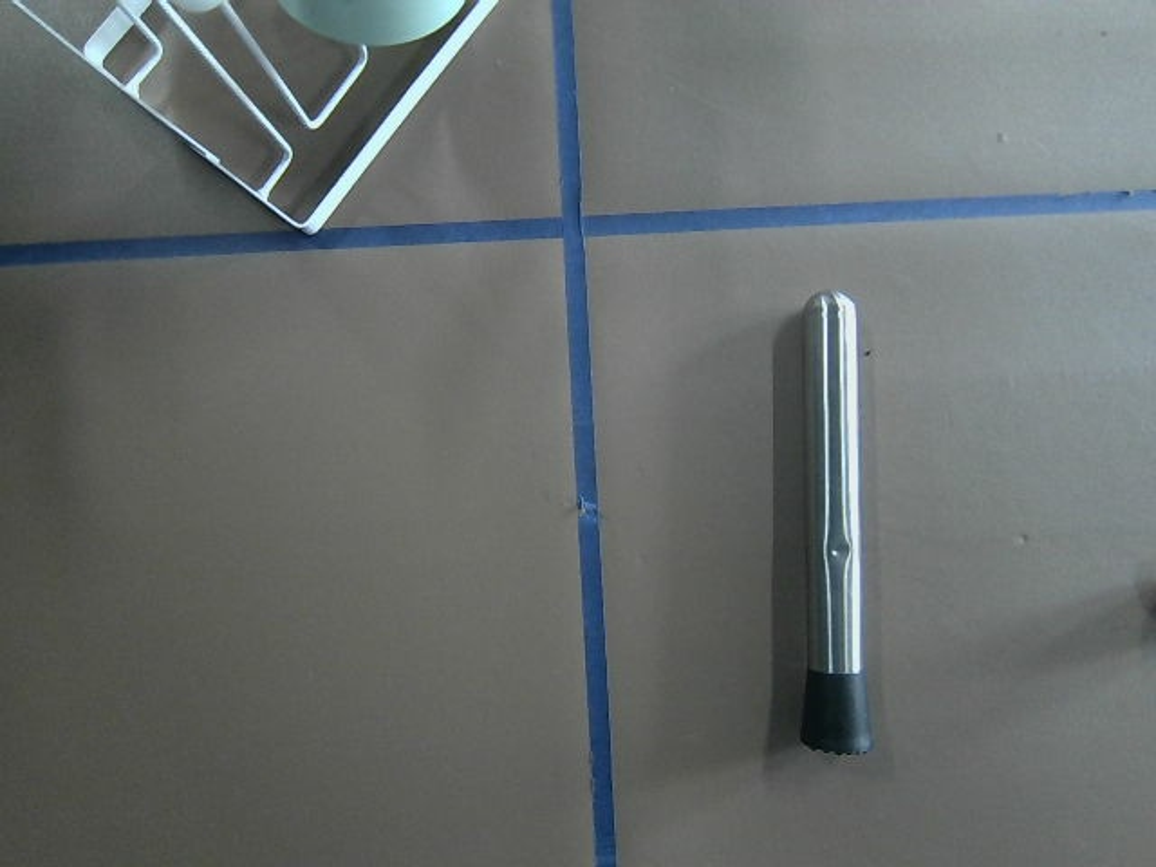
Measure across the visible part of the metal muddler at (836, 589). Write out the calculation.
True size ≈ 20.6 cm
Opposite edges: (836, 293), (836, 752)
Apparent size = 752 - 293 = 459 px
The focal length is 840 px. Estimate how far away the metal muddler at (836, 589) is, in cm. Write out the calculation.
Distance = focal length × true size / apparent size = 840 × 20.6 / 459 = 37.7 cm
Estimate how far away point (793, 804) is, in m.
0.397
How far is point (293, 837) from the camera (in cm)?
39.3
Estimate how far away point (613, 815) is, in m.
0.396
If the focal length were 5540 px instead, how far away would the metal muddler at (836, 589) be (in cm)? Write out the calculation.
Distance = focal length × true size / apparent size = 5540 × 20.6 / 459 = 248.6 cm
